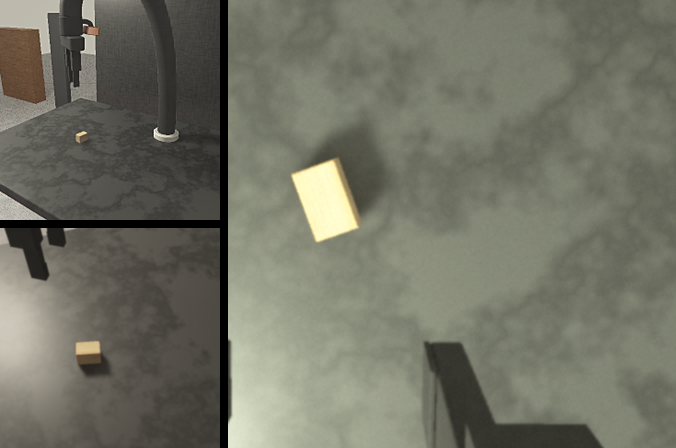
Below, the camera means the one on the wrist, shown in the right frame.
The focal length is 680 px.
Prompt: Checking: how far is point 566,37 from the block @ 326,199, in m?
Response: 0.149 meters

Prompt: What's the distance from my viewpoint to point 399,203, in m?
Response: 0.364 meters

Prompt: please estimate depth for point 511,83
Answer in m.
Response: 0.361 meters

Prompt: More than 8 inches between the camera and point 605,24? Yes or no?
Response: yes

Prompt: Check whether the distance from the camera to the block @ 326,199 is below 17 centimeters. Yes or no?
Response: no

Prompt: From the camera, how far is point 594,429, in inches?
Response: 15.3 inches

